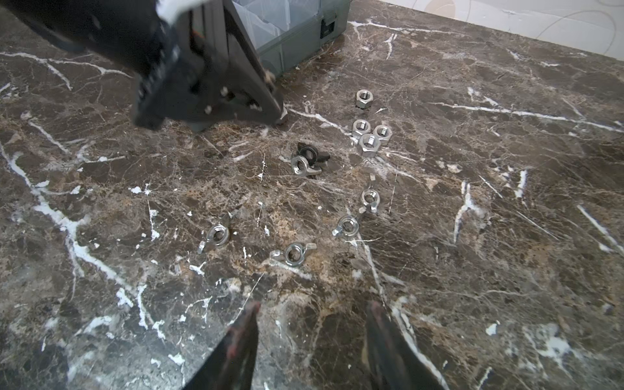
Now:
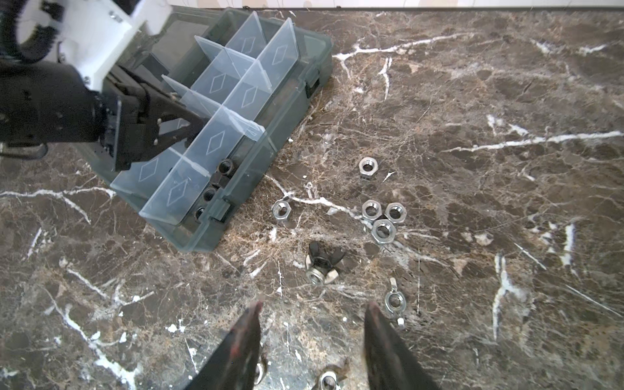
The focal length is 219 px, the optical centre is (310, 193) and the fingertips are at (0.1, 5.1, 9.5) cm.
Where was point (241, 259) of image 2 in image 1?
[227, 145]
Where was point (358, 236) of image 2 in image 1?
[345, 147]
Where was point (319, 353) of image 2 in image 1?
[288, 231]
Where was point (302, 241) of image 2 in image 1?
[291, 142]
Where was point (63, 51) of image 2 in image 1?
out of view
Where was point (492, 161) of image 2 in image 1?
[468, 117]
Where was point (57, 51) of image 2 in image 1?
out of view
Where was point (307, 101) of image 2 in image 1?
[319, 42]
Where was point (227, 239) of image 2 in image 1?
[217, 128]
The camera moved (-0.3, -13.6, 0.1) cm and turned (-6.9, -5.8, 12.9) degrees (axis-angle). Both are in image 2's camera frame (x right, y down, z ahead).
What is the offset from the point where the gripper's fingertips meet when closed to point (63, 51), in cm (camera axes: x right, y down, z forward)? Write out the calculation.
In image 1: out of view, so can't triangulate
Estimated depth ≈ 16.5 cm
Right of the camera ≈ -18.8 cm
Down from the camera ≈ -10.0 cm
Offset = (right, down, depth) - fingertips = (-18.8, -10.0, 16.5) - (0.1, 5.1, 9.5) = (-18.9, -15.1, 7.0) cm
Between the fingers? no
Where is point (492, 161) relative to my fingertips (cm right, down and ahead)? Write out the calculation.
In image 1: (468, 117)
Lens distortion: small
Without the rotation = (468, 117) rotated by (6.9, 5.8, -12.9) degrees = (488, 36)
Shift in y = 36 - 161 = -125 px
Pixels from centre = 36 - 193 = -157 px
Depth = (focal length · move down - pixels from centre · move ahead) / shift = (219 · (-13.6) - (-157) · 0.1) / (-125) = (-2978.4 - (-15.7)) / (-125) = -2962.7 / (-125) = 23.7 cm
Right of the camera ≈ 19.8 cm
Down from the camera ≈ -3.2 cm
Offset = (right, down, depth) - fingertips = (19.8, -3.2, 23.7) - (0.1, 5.1, 9.5) = (19.7, -8.3, 14.2) cm
Between the fingers? no
